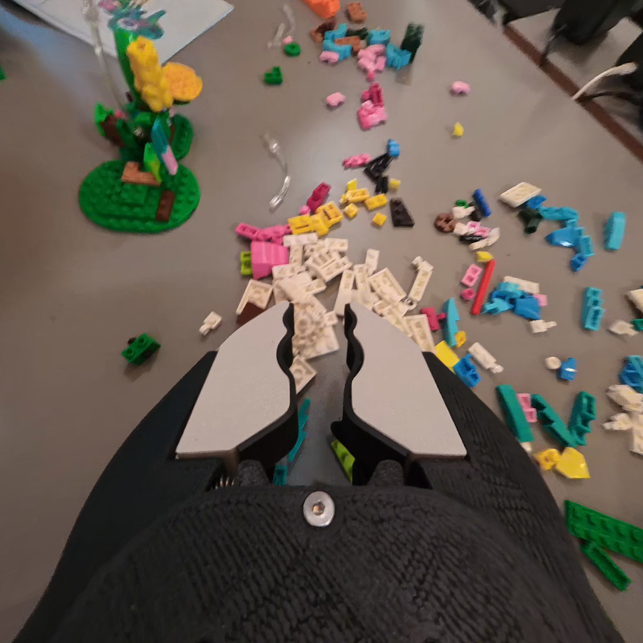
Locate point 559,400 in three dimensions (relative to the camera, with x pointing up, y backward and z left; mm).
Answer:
(-50, -173, -152)

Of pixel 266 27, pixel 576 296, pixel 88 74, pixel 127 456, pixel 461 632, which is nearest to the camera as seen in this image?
pixel 461 632

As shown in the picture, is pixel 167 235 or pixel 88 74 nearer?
pixel 167 235

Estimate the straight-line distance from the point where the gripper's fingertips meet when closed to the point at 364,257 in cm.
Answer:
7.1

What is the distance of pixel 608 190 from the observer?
0.235 m

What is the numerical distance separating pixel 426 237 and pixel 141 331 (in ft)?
0.677

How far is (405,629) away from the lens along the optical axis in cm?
3.7

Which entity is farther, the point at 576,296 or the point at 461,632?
the point at 576,296

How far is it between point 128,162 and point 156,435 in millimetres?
204

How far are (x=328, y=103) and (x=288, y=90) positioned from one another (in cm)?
3.8

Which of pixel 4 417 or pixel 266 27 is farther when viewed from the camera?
pixel 266 27

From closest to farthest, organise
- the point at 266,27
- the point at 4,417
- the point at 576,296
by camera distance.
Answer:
1. the point at 4,417
2. the point at 576,296
3. the point at 266,27

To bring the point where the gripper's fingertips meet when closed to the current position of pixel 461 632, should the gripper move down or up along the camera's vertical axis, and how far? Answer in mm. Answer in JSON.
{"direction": "down", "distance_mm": 51}

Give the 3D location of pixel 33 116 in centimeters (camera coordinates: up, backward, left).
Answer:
(16.0, -21.1, 22.5)

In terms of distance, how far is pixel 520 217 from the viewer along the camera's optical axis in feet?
0.715

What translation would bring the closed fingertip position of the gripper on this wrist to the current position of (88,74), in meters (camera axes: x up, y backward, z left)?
(0.202, -0.085, 0.198)

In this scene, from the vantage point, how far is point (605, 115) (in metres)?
0.268

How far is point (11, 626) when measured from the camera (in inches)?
4.71

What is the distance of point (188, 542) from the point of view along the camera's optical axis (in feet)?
0.150

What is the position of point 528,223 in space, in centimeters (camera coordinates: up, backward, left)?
(7.7, -21.2, -16.2)

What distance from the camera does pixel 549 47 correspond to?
28.9cm

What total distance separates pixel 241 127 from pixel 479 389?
0.885 ft

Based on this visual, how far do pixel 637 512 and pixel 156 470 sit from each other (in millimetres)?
249

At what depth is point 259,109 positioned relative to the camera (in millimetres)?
233

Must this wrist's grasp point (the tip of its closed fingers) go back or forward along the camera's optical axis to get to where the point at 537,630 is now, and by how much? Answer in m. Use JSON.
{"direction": "back", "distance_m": 0.107}

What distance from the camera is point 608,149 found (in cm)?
25.1

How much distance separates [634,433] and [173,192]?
1.108 ft
